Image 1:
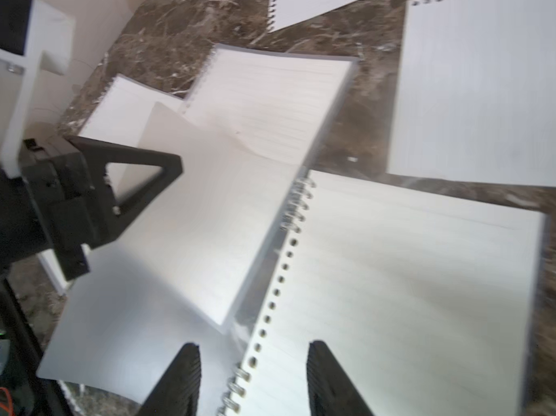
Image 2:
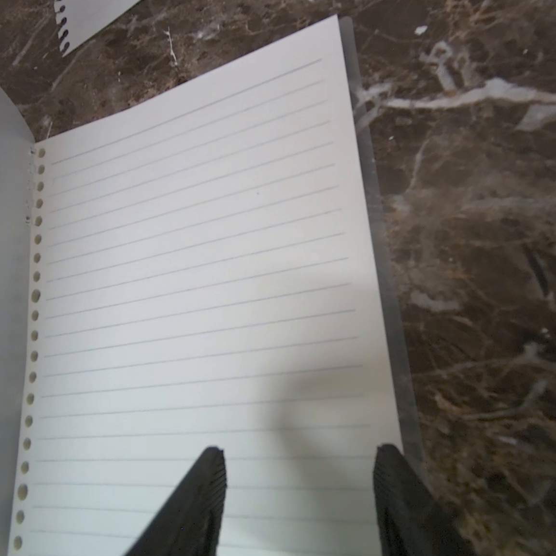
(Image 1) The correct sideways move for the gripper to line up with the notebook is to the right.
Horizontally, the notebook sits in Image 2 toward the left.
